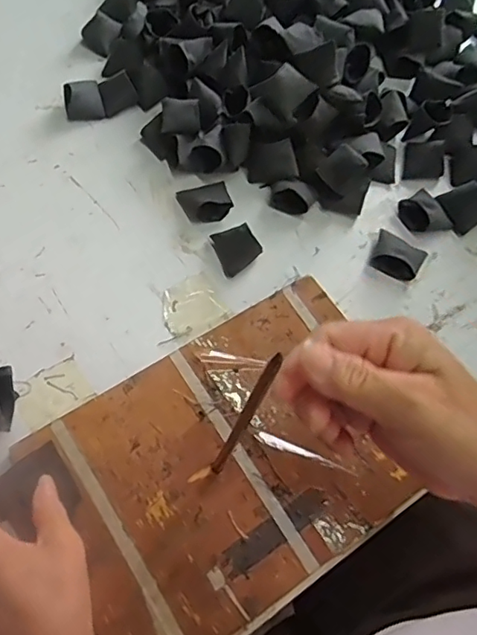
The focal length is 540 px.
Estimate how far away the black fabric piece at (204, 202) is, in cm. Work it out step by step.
Edges: (182, 210), (231, 199)
Actual span: about 4.5 cm
Span in pixels = sqrt((231 - 182)^2 + (210 - 199)^2) = 50 px
Distance = focal length * actual span / span in pixels = 540 * 4.5 / 50 = 48.6 cm
